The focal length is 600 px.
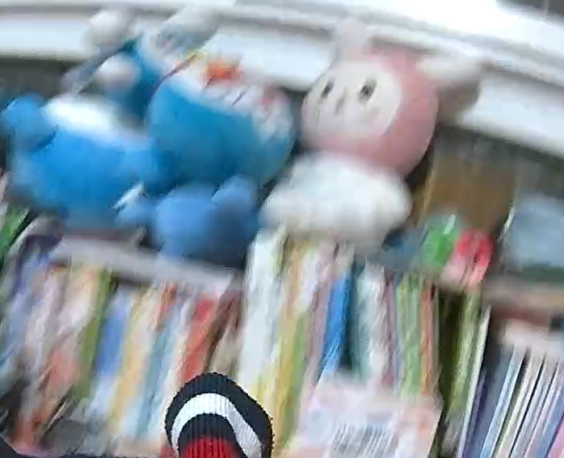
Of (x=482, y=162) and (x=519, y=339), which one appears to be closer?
(x=519, y=339)

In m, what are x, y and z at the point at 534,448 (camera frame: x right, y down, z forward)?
(0.233, 0.189, 0.492)

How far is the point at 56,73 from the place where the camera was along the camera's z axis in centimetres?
84.7

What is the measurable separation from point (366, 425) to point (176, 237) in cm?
26.4

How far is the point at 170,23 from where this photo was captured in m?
0.684

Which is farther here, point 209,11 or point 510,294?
point 209,11

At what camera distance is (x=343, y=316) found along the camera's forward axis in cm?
59.6

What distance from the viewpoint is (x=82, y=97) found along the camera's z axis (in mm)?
667

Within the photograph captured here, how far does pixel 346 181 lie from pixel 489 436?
0.284m

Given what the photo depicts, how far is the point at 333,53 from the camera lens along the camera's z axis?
2.291 feet

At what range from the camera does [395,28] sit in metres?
0.697

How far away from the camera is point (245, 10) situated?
747mm

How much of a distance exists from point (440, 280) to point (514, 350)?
10.3cm

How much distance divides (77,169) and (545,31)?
553mm

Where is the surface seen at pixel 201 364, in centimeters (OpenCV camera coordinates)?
(-7.6, 12.7, 56.0)

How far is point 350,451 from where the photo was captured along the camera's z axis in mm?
510

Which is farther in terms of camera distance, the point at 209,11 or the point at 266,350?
the point at 209,11
